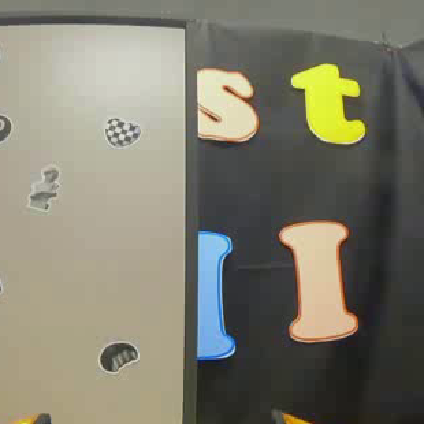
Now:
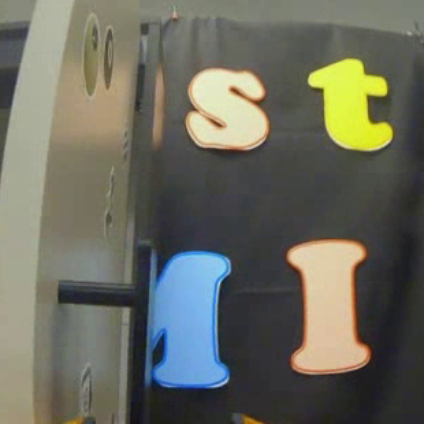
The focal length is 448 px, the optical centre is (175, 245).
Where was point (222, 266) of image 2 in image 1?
[224, 244]
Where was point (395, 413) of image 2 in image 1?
[384, 374]
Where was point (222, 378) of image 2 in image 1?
[229, 348]
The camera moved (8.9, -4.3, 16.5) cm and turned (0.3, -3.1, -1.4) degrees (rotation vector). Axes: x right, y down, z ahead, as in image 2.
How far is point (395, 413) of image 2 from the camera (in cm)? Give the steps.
Same point in image 1: (384, 374)
Lens distortion: too large to triangulate
Estimated depth ≈ 79.7 cm
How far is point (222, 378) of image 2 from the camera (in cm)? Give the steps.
Same point in image 1: (229, 348)
Lens distortion: too large to triangulate
Estimated depth ≈ 85.3 cm
